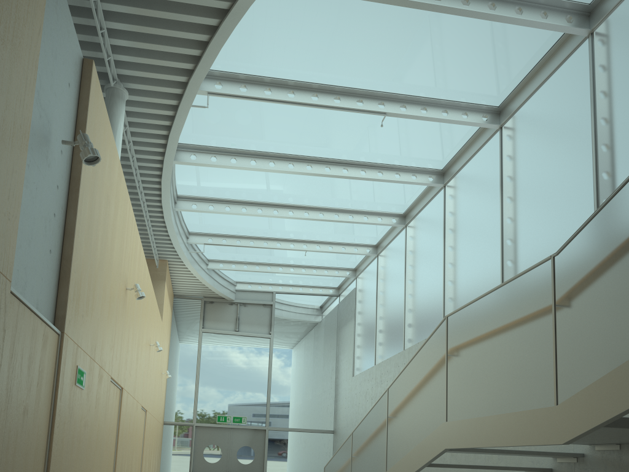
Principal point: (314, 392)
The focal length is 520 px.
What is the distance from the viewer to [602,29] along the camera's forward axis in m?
5.39

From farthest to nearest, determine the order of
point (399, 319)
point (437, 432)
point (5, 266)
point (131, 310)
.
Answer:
point (399, 319) → point (131, 310) → point (437, 432) → point (5, 266)

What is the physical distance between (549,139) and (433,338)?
3.06 m

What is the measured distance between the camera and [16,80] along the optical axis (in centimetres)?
244

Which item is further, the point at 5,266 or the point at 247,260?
the point at 247,260

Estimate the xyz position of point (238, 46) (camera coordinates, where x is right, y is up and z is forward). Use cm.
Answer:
(-87, 391, 591)

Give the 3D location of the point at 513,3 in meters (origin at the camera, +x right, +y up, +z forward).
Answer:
(2.05, 4.01, 5.38)

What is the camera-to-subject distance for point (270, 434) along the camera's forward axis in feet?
47.8

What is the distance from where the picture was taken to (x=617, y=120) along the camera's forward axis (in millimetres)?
5106

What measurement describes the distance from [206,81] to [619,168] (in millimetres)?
4750

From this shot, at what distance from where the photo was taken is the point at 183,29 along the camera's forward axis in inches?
199

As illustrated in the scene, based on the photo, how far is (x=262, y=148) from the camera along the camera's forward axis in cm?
801

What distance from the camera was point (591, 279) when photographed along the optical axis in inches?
122

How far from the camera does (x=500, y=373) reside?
3.98 meters

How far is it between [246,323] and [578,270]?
40.1 ft

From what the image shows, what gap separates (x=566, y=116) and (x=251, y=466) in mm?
10941

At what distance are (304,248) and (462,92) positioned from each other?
5489 mm

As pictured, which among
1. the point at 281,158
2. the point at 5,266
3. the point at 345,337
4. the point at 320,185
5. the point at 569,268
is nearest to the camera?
the point at 5,266

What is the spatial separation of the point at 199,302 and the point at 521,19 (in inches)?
422

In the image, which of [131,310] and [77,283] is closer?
[77,283]

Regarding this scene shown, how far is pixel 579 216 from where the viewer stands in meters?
5.54

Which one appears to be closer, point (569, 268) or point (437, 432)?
point (569, 268)

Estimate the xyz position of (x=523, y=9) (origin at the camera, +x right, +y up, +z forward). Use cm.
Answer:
(216, 395, 539)
